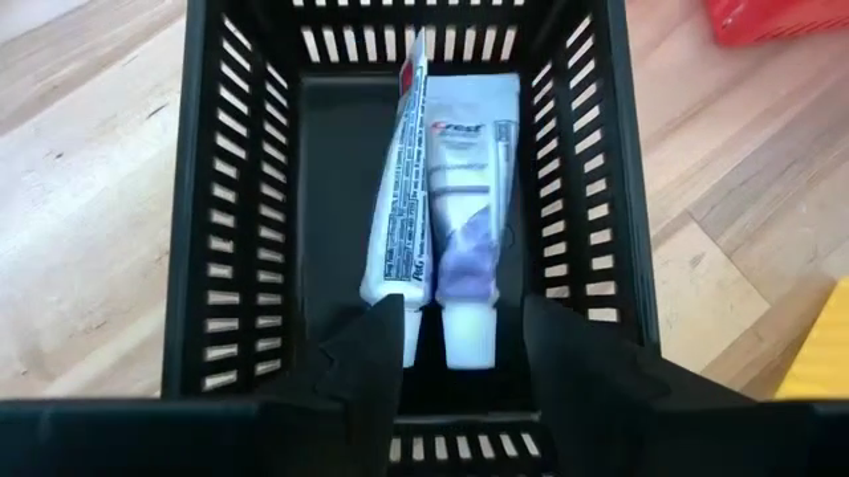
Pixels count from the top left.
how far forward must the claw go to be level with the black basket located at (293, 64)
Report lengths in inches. 2.5 in
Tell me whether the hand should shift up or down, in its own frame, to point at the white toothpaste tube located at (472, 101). Up
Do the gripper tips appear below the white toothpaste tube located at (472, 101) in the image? Yes
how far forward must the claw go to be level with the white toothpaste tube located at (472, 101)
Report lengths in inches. 2.1 in
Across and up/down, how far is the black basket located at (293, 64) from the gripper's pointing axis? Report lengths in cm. Left by 5.7 cm / up by 6.3 cm
